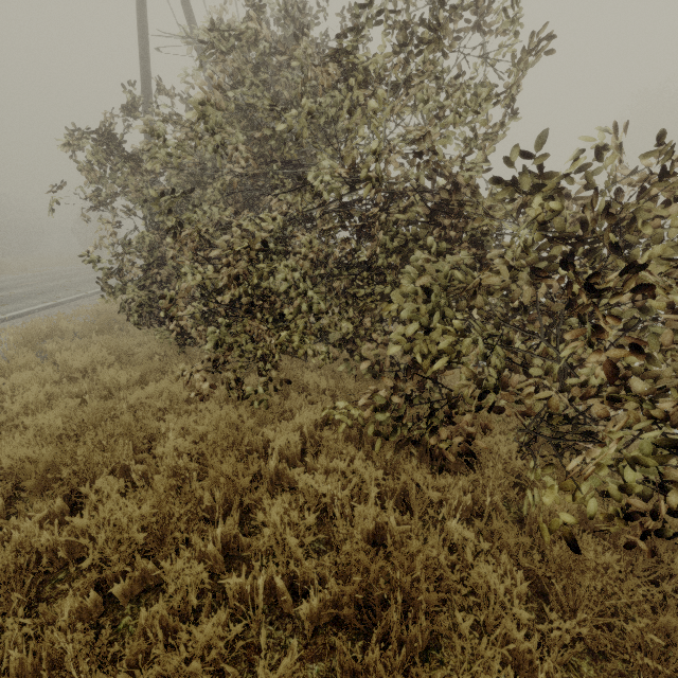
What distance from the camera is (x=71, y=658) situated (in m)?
2.13

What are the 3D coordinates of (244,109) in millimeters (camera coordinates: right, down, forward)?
(-1412, -3415, 5047)

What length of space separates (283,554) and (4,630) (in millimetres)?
1879

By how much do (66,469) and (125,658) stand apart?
2015 mm

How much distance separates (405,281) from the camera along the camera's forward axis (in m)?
3.60

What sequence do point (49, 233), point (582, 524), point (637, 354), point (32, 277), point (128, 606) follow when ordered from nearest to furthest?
point (637, 354) < point (128, 606) < point (582, 524) < point (32, 277) < point (49, 233)

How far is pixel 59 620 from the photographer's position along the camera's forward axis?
88.3 inches

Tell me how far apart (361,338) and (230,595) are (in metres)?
3.97

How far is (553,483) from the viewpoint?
2.59 meters

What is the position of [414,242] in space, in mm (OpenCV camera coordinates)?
(884, -1131, 3957)

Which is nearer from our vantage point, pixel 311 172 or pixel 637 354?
pixel 637 354

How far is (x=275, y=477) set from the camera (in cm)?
396

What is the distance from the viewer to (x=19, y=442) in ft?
13.0

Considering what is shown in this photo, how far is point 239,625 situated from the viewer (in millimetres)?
2213

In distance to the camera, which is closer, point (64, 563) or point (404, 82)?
point (64, 563)

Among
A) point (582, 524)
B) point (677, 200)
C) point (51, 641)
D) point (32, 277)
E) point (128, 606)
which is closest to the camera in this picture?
point (51, 641)

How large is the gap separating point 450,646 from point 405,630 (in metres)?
0.43

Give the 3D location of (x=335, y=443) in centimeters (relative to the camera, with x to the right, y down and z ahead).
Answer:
(-5, 133, 432)

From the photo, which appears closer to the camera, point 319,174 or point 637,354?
point 637,354

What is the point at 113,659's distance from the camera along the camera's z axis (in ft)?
7.60

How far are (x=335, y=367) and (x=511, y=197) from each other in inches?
161

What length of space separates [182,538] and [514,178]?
4273 mm
